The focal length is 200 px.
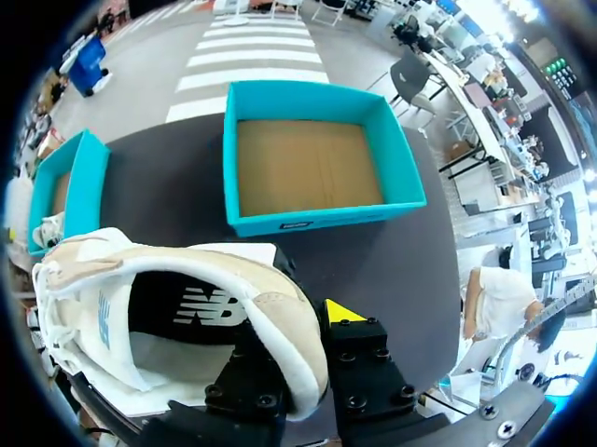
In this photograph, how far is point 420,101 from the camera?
3.954 ft

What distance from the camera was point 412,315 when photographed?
1.523ft

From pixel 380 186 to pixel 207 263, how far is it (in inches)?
19.41

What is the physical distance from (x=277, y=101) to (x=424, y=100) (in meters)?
1.63

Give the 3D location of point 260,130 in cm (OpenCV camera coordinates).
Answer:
(-12.4, -23.9, 42.5)

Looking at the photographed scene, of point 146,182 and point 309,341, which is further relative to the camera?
point 146,182

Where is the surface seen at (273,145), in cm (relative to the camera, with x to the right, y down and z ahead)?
(-8.9, -19.7, 42.9)

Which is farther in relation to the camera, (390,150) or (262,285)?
(390,150)

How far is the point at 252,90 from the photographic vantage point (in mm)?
325

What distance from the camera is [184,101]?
1.12 metres

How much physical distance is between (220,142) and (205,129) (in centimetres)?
6.5

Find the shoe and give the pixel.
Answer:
(178, 307)

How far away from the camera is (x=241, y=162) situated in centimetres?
40.2

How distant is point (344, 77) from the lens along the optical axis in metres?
1.62

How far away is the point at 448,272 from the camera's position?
0.53 metres

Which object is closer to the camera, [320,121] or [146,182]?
[146,182]

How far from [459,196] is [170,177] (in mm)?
2479

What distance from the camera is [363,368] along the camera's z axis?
0.06m
